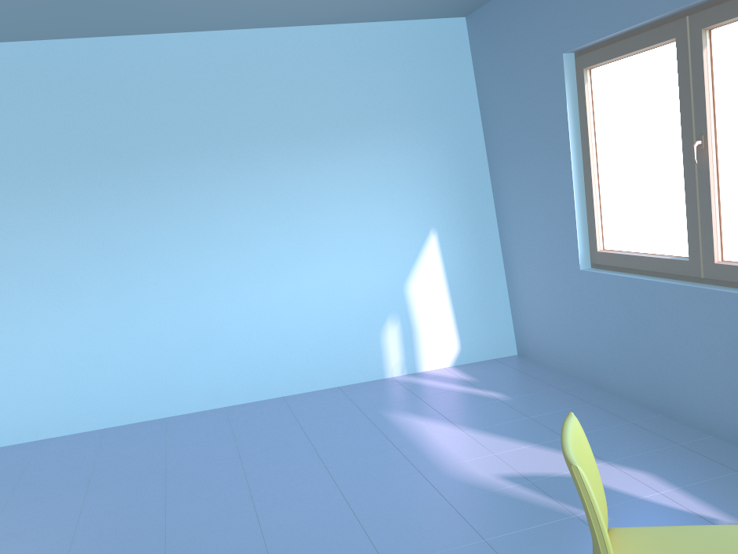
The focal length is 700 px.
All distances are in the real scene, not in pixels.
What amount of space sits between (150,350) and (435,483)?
2266 millimetres

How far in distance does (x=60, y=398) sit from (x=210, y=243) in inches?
53.8

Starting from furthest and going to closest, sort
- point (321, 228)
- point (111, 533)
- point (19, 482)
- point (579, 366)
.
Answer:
point (321, 228) → point (579, 366) → point (19, 482) → point (111, 533)

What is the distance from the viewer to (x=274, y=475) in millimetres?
3446

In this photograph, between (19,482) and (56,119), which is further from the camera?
(56,119)

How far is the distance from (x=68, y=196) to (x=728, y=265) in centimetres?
375

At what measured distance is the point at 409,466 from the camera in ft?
11.1

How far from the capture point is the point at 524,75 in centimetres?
446

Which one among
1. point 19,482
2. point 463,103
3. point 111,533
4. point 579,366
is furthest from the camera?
point 463,103

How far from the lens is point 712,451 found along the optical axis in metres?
3.15

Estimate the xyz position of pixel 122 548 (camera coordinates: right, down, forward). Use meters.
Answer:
(-1.02, 1.12, 2.89)

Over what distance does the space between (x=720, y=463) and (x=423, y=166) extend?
278 centimetres

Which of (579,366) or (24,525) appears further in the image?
(579,366)

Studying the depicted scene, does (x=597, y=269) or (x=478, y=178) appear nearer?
(x=597, y=269)

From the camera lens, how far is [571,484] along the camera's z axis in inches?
118

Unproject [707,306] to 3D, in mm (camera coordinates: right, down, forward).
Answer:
(1558, 137, 3209)

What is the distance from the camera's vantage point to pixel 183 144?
4.58 m

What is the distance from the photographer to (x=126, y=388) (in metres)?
4.54

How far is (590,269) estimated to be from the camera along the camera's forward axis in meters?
4.15

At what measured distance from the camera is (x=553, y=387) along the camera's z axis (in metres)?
4.29

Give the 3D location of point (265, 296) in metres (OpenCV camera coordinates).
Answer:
(-0.69, 0.13, 4.68)

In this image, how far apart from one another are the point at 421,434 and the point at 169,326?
185 centimetres

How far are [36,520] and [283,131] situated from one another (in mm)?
2779
